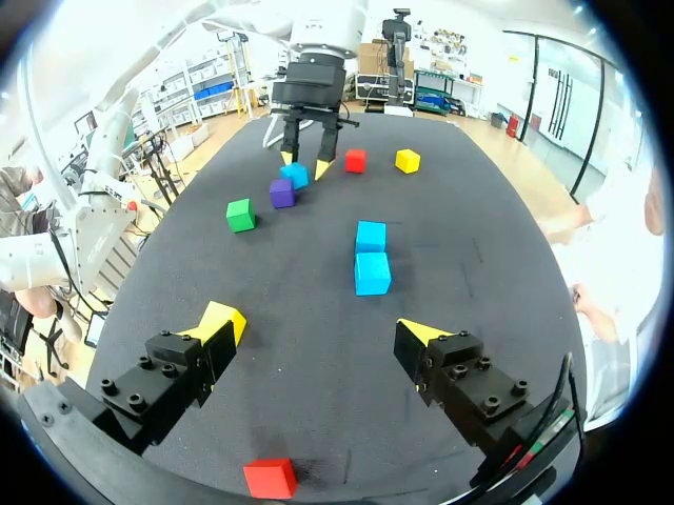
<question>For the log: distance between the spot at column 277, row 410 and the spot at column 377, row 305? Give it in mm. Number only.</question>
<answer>134</answer>
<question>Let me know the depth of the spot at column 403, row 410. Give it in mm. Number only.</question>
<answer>135</answer>
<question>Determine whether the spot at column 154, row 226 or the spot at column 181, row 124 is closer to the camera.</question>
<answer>spot at column 154, row 226</answer>
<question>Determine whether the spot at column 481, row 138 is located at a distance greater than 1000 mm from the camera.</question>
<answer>Yes</answer>
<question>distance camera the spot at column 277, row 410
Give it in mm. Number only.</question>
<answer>143</answer>
